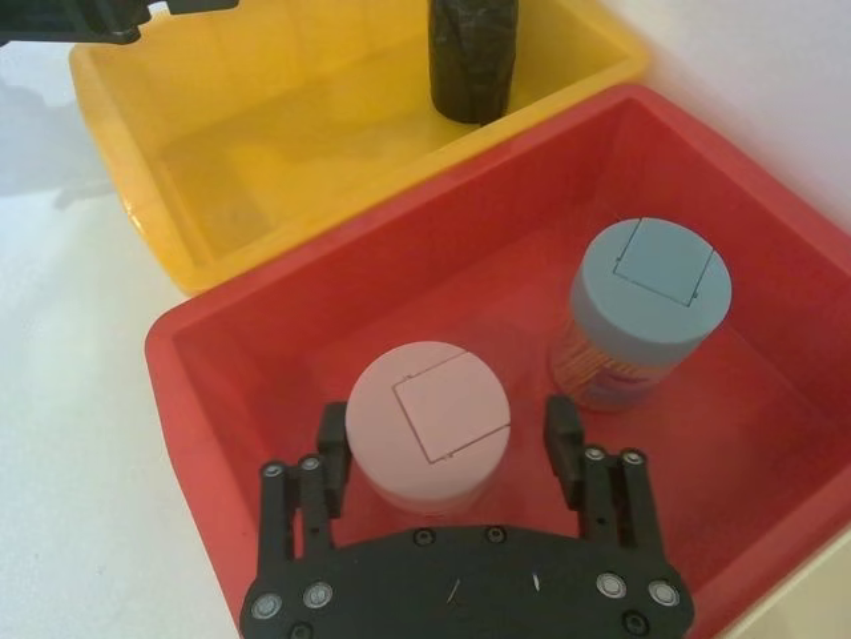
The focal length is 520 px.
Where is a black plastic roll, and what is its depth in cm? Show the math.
Position in the image: (471, 32)
Opposite edges: (430, 62), (513, 62)
Size in pixels = 513 − 430 = 83 px
Real size ≈ 4.5 cm
Depth = focal length × real size / size in pixels = 520 × 4.5 / 83 = 28.2 cm
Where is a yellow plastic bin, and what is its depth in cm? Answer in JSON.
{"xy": [258, 123], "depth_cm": 32.1}
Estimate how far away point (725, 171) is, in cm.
20.9
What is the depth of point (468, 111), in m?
0.299
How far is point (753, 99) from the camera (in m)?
0.220
